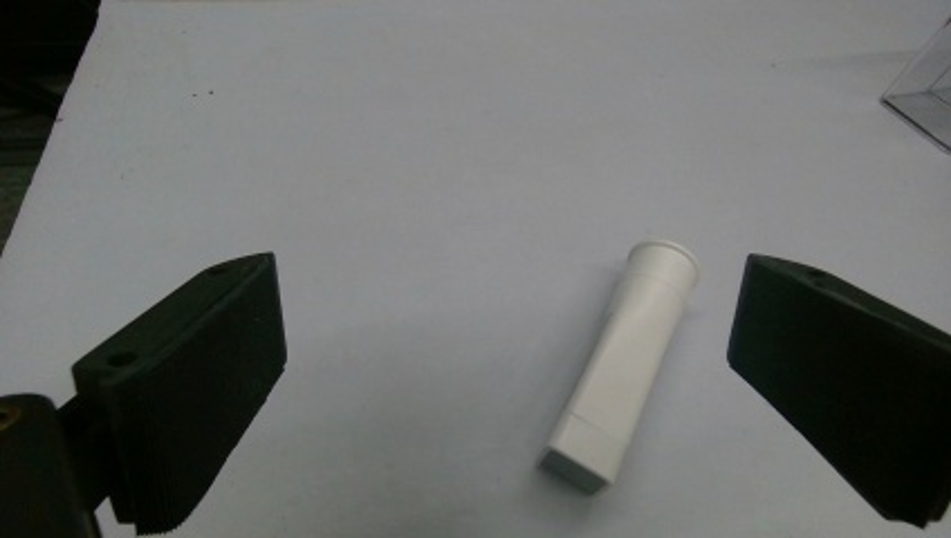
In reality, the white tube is 0.020 meters wide.
